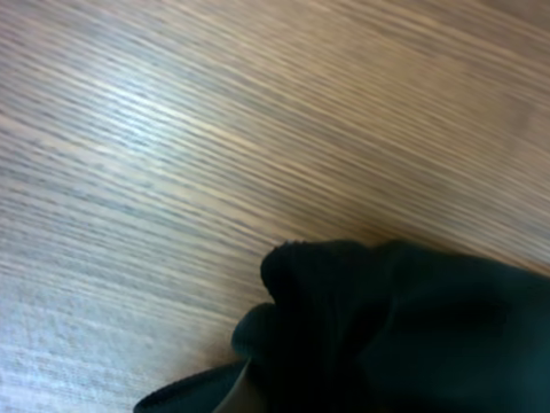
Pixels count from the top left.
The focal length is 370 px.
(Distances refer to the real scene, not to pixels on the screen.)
A straight line from the point at (408,249) to the point at (434,298) would be 2.5 centimeters long.
In camera coordinates, the point at (75,80) has a depth of 14.4 centimeters.
Measured from the camera, the point at (309,36) is 14.7 centimeters away.
Looking through the camera, the point at (63,155) is about 14.6 centimeters away.
In camera coordinates, the point at (46,256) has a depth of 14.7 centimeters.
Looking through the camera, the point at (408,249) is about 15.3 centimeters away.
The estimated depth of the point at (57,326) from the camera is 14.9 centimeters.
